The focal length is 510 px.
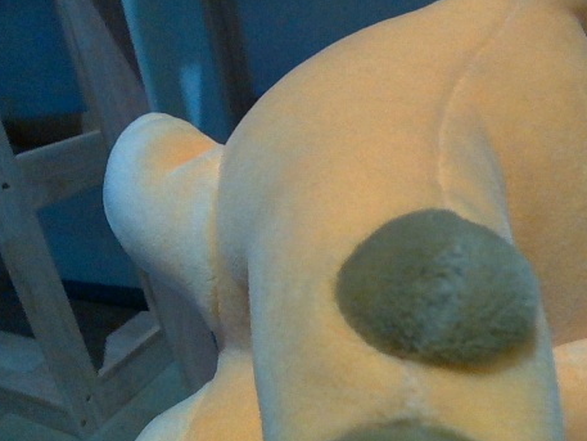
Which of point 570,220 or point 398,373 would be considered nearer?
point 398,373

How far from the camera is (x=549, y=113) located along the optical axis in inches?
4.18

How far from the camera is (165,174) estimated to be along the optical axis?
5.67 inches

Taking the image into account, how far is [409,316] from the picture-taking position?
61 mm

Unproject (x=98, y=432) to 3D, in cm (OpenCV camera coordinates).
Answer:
(-34.1, 37.2, 91.2)

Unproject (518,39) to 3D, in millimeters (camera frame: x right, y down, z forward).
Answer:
(52, -42, 115)

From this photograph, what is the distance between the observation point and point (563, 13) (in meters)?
0.13

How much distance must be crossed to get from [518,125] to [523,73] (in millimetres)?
15

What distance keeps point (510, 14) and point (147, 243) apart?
10.7cm

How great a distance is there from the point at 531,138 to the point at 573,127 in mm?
12

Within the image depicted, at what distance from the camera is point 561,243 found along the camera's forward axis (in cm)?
10.4

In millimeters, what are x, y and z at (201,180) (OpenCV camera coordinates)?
(-23, -10, 132)

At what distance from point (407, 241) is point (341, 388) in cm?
2.1

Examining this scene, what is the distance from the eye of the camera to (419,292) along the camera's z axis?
6.2 cm

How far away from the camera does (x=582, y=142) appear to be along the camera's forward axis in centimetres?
10.6

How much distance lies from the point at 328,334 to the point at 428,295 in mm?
14

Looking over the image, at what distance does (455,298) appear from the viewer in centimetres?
6.0

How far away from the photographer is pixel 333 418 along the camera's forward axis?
0.199 ft

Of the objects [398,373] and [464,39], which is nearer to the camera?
[398,373]
